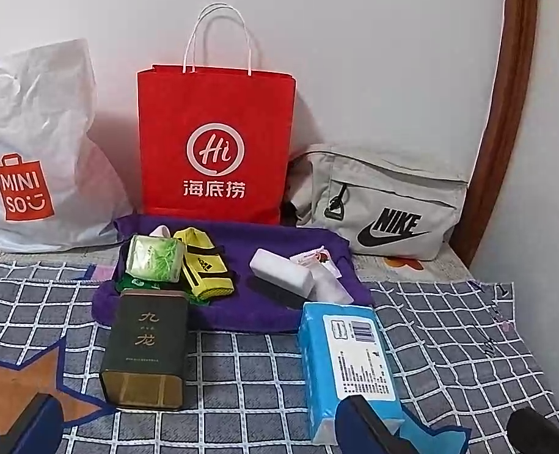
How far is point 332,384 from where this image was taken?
336mm

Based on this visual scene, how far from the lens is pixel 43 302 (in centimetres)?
42.4

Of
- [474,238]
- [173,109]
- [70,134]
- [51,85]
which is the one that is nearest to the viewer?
[51,85]

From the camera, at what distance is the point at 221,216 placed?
0.611m

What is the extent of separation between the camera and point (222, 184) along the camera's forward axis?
0.586 meters

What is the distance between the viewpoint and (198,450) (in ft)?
0.986

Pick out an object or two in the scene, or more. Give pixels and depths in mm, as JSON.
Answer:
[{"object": "crumpled white plastic shopping bag", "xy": [35, 154], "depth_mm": 411}, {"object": "white block", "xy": [282, 270], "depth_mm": 491}, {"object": "green tissue packet", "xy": [154, 258], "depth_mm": 463}, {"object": "soft blue tissue pack", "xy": [346, 362], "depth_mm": 363}, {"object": "dark green rectangular tin", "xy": [145, 352], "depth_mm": 318}, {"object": "purple towel", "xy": [267, 310], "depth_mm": 443}]

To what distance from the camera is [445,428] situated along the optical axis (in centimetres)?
35.6

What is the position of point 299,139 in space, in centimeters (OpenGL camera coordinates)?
(4.2, 16.7, -70.2)

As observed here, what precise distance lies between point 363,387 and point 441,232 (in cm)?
43.4

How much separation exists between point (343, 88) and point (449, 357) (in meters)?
0.488

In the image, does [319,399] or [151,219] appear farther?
[151,219]

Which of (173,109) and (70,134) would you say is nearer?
(70,134)

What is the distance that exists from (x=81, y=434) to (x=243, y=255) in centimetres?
36.8

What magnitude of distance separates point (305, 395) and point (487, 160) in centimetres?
68.8

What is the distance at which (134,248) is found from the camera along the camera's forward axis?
1.560 ft

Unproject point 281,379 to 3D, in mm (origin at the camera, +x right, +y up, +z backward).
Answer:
(7, -169, -398)

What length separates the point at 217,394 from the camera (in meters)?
0.361
